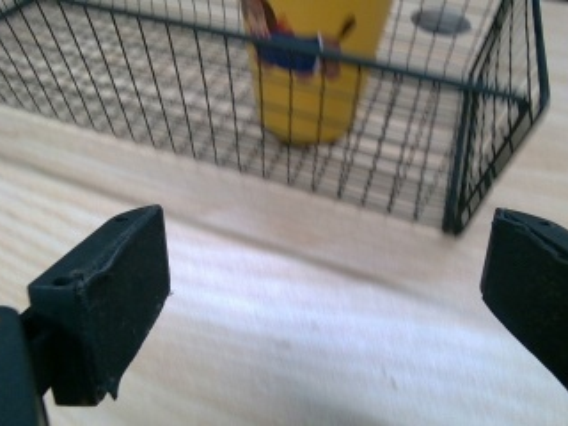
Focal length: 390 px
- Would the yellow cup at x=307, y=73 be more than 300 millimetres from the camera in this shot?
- no
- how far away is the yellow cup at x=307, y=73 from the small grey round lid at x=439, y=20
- 194 millimetres
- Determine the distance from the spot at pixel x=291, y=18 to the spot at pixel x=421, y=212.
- 107 millimetres
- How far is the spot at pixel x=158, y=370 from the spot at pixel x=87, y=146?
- 138 millimetres
